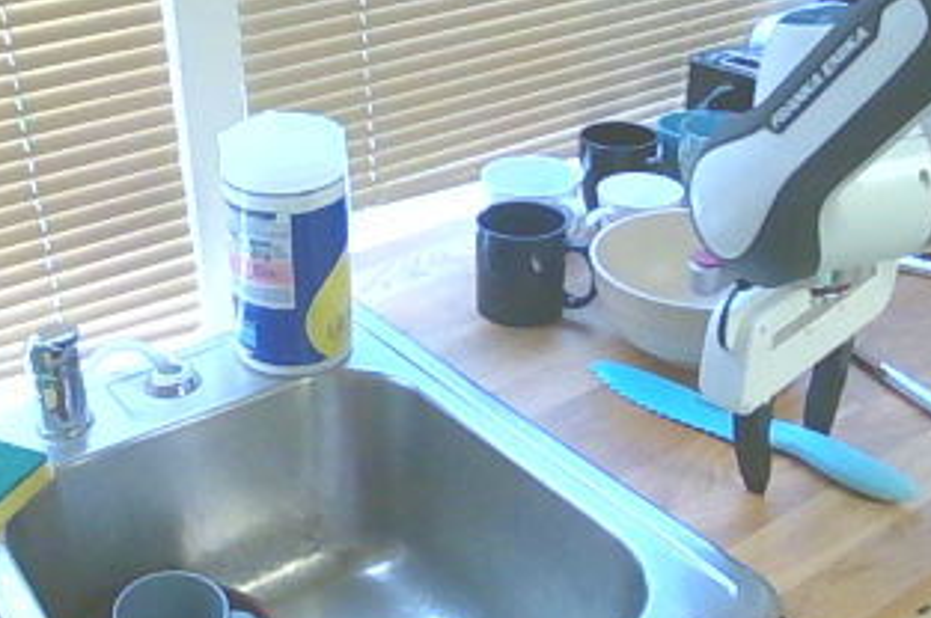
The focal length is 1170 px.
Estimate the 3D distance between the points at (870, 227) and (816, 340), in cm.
19.8
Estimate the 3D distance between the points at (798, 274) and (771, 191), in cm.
5.9
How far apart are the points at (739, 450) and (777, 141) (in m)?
0.32
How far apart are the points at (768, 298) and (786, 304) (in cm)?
1.4
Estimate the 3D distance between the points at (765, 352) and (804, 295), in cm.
4.9
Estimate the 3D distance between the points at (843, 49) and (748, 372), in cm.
27.3
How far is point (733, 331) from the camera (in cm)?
76.0
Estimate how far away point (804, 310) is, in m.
0.80
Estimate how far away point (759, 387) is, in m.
0.78
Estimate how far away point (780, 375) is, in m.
0.80
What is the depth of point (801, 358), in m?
0.81
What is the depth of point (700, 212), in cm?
67.2
